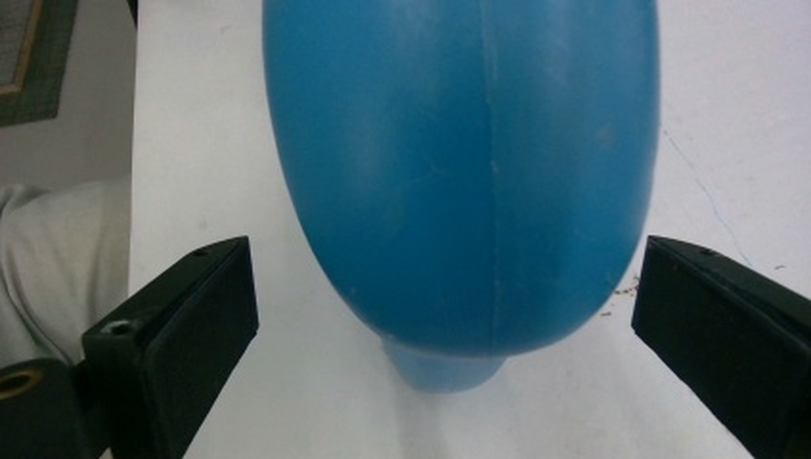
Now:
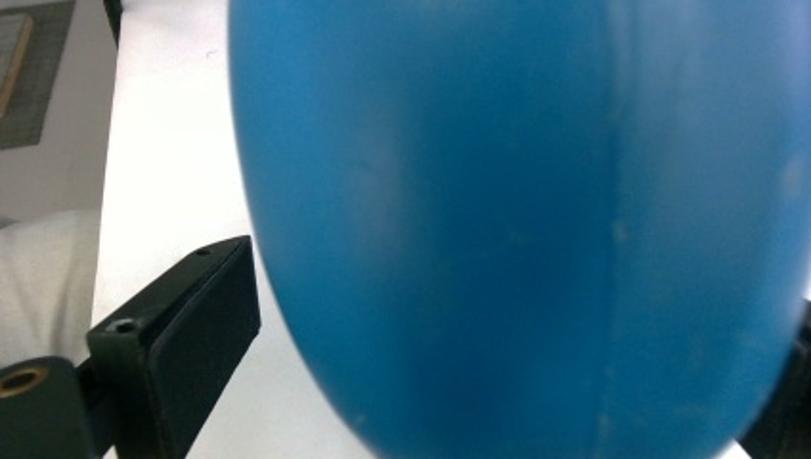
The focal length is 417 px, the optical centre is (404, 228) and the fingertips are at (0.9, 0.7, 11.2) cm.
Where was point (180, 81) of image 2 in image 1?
[198, 57]
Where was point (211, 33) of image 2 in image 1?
[225, 10]
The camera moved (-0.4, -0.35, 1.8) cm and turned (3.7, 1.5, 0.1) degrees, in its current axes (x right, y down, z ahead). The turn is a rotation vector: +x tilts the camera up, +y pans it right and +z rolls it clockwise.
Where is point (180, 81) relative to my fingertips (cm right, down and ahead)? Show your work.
Match in image 1: (198, 57)
Lens distortion: small
Without the rotation = (198, 57) rotated by (-3.7, -1.5, -0.1) degrees = (189, 86)
Shift in x = 189 − 180 = 9 px, too small to triangulate
Estimated depth ≈ 25.6 cm
Right of the camera ≈ -13.9 cm
Down from the camera ≈ -9.2 cm
Offset = (right, down, depth) − fingertips = (-13.9, -9.2, 25.6) − (0.9, 0.7, 11.2) = (-14.8, -9.9, 14.4) cm
Is that point where the fingertips would close? no
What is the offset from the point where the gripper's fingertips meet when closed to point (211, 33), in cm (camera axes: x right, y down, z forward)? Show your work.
Match in image 1: (225, 10)
Lens distortion: small
Without the rotation = (225, 10) rotated by (-3.7, -1.5, -0.1) degrees = (217, 41)
Shift in y = 41 − 33 = 8 px, too small to triangulate
Estimated depth ≈ 27.6 cm
Right of the camera ≈ -12.9 cm
Down from the camera ≈ -13.1 cm
Offset = (right, down, depth) − fingertips = (-12.9, -13.1, 27.6) − (0.9, 0.7, 11.2) = (-13.8, -13.8, 16.4) cm
Is that point where the fingertips would close? no
